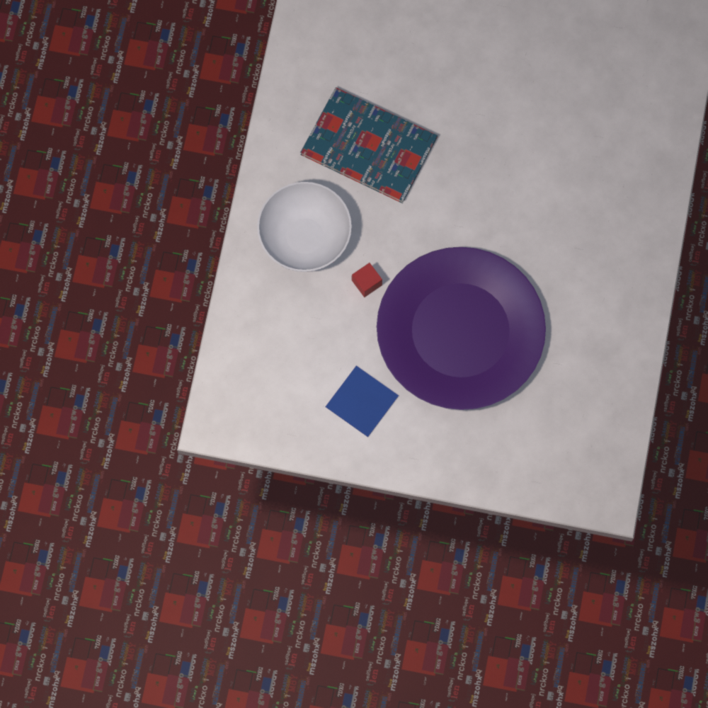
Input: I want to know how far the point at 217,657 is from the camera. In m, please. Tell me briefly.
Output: Approximately 4.42 m.
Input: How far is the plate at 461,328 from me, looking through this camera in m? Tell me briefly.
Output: It's roughly 3.74 m from the lens.
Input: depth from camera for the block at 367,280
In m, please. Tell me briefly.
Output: About 3.73 m.
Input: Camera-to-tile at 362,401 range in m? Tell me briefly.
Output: Approximately 3.71 m.
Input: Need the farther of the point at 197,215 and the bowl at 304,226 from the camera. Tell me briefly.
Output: The point at 197,215 is further.
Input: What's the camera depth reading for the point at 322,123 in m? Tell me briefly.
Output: Maybe 3.82 m.
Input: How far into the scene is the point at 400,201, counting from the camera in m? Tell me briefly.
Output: About 3.80 m from the camera.
